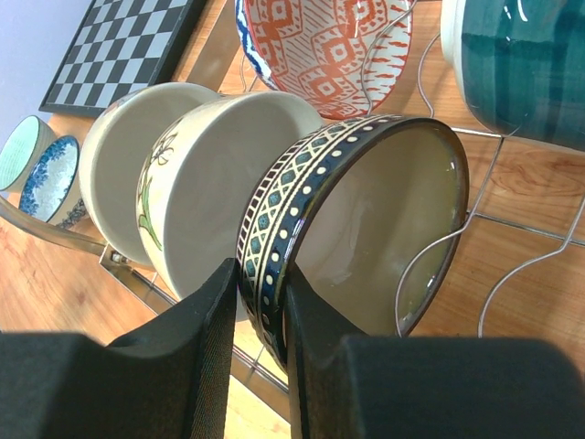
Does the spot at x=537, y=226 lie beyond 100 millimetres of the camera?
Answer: Yes.
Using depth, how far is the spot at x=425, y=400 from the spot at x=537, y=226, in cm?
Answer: 21.7 centimetres.
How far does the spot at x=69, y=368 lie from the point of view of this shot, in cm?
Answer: 3.1 centimetres.
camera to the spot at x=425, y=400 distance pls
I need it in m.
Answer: 0.031 metres.
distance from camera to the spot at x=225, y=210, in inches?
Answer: 6.9 inches.
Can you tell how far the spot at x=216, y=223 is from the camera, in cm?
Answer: 17.3 centimetres.
